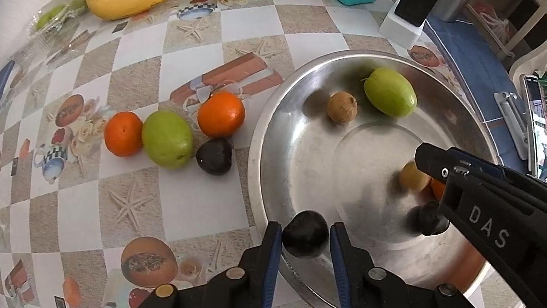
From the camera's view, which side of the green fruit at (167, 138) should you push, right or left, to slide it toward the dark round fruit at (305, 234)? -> Left
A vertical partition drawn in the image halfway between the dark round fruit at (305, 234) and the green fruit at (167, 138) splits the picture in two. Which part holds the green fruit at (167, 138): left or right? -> Left
